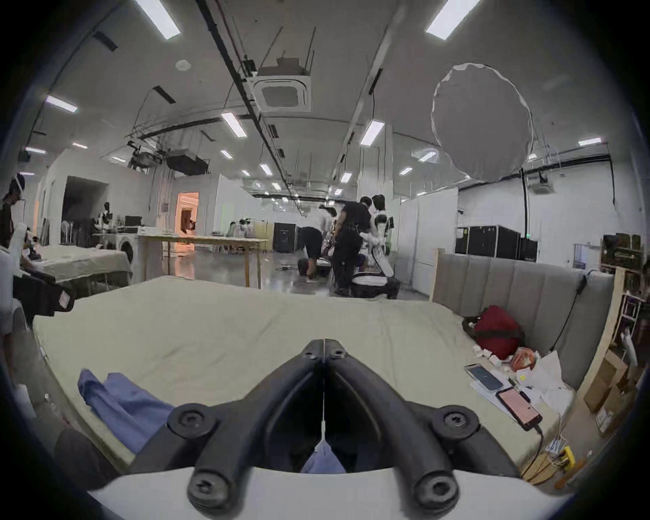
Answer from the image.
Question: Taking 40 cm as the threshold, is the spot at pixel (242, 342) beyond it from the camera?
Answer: yes

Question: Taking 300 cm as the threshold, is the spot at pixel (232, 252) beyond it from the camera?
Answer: yes

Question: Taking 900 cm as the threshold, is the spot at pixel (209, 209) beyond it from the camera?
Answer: no

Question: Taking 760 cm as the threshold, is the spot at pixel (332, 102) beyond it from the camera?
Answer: no

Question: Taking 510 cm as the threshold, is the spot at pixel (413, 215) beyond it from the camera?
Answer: no

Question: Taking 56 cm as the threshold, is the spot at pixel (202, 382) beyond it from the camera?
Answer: no

